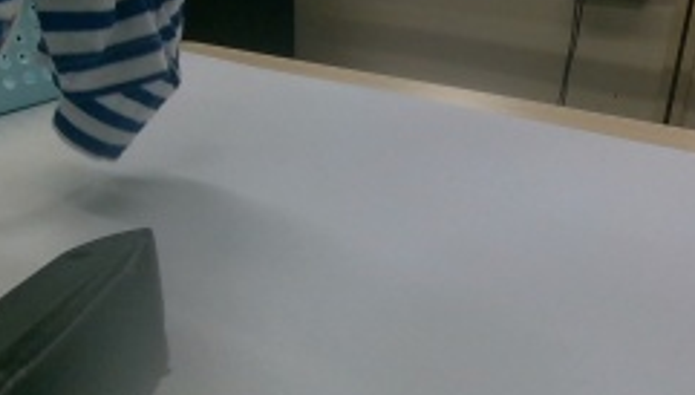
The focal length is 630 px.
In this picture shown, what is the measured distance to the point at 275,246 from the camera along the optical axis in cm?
30.5

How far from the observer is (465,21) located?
154.4 centimetres

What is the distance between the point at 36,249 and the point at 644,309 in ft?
0.921

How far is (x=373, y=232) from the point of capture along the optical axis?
12.32 inches

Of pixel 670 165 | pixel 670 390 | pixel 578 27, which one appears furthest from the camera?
pixel 578 27

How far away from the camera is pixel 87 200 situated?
0.359 m

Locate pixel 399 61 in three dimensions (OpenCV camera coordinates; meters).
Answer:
(0.144, -0.367, 1.698)

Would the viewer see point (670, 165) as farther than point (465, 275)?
Yes

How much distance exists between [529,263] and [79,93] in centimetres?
23.4

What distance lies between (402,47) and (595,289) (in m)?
1.482

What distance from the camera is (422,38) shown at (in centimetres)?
162.9

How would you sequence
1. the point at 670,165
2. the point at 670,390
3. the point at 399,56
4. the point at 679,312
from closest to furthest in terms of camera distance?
the point at 670,390 → the point at 679,312 → the point at 670,165 → the point at 399,56

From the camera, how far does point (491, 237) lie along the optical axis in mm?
302

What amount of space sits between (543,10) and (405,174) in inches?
47.68

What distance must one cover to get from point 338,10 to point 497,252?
1.554 meters

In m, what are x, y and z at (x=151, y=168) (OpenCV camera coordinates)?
(-0.118, -0.017, 0.395)

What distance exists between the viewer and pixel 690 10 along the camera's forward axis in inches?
49.96

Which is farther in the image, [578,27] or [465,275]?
[578,27]

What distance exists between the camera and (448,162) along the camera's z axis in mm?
382

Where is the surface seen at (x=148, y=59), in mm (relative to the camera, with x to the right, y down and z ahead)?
(-97, -68, 320)

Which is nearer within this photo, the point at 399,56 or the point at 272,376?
the point at 272,376

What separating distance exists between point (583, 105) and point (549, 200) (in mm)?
1237

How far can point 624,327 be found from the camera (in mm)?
239
